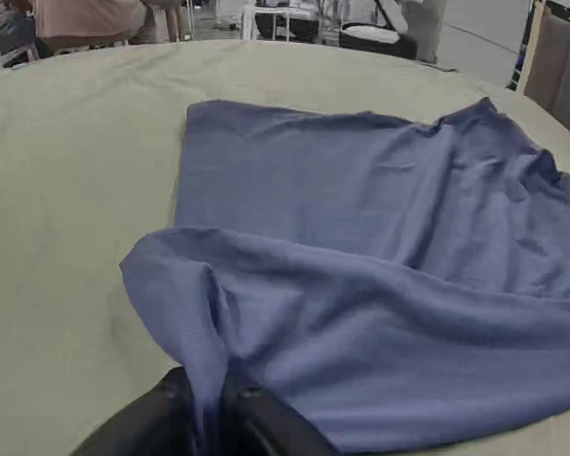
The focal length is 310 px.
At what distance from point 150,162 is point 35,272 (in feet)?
0.490

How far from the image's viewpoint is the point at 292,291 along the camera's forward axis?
170 millimetres

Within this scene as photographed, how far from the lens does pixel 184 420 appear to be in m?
0.076

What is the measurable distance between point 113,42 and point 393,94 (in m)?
1.051

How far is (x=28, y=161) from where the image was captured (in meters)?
0.260

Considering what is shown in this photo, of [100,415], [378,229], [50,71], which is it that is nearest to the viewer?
[100,415]

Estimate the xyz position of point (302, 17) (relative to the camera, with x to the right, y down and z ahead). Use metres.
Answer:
(0.306, -2.216, 2.909)

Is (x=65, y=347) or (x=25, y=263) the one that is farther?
(x=25, y=263)

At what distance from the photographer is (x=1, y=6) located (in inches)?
28.94

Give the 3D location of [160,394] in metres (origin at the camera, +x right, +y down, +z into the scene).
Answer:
(-0.034, 0.049, 0.078)

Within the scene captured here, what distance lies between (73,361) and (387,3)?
3.157 m

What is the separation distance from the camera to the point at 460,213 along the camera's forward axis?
0.919 feet

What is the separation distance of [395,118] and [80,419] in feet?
1.455

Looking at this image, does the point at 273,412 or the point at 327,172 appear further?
the point at 327,172

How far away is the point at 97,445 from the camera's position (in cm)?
5.3

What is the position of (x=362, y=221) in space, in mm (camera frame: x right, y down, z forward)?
(62, -5, 246)

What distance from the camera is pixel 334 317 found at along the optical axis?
6.56 inches

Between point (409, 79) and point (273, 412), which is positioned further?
point (409, 79)

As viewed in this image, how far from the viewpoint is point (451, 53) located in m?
2.509

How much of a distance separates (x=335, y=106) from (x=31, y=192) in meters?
0.394

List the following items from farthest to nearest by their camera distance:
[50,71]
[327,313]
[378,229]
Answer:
[50,71] → [378,229] → [327,313]

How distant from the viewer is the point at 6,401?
0.105 meters

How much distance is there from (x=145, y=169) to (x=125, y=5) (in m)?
1.064
